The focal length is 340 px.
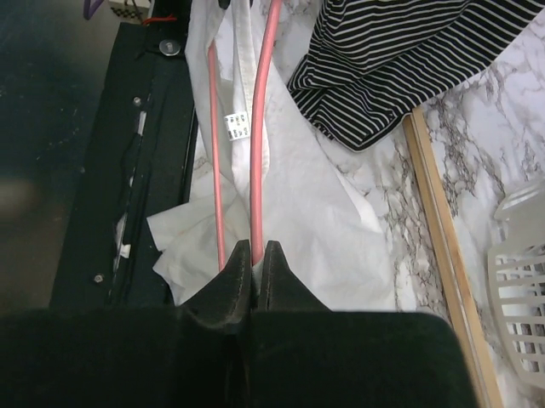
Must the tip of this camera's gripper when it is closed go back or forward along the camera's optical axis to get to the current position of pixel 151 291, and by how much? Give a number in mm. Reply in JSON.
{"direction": "forward", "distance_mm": 239}

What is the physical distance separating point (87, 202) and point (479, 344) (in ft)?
1.632

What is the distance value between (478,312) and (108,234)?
0.489m

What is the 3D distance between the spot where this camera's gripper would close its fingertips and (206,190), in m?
0.302

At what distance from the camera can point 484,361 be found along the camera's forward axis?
0.382m

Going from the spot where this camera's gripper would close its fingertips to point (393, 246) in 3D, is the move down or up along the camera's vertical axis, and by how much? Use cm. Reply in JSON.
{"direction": "down", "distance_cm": 3.7}

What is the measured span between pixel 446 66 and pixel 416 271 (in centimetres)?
28.8

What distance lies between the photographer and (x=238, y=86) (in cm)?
20.0

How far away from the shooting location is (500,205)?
1.598 feet

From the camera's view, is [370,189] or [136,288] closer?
[136,288]

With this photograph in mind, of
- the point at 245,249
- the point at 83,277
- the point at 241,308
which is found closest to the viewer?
the point at 241,308

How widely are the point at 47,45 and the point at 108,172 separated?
0.217 m

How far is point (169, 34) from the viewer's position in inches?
19.68

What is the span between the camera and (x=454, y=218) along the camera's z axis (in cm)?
48.6

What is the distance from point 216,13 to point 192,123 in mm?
266

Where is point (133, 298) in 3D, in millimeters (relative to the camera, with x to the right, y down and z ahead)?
(-163, 107, 382)

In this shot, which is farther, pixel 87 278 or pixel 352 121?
pixel 352 121

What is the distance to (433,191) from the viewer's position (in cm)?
44.9

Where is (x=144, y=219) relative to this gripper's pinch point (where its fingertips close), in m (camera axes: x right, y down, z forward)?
(-0.155, -0.002, 0.263)

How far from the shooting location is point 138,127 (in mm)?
446

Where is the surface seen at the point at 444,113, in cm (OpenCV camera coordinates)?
(27.9, -15.2, 54.6)

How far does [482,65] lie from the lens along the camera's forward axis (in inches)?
18.06

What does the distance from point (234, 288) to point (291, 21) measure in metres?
0.571

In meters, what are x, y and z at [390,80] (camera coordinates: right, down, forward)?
(0.166, -0.180, 0.476)

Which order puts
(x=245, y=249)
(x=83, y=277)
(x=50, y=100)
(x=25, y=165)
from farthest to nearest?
(x=50, y=100) → (x=25, y=165) → (x=83, y=277) → (x=245, y=249)

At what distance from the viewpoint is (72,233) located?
0.390 m

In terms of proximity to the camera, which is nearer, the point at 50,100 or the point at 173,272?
the point at 173,272
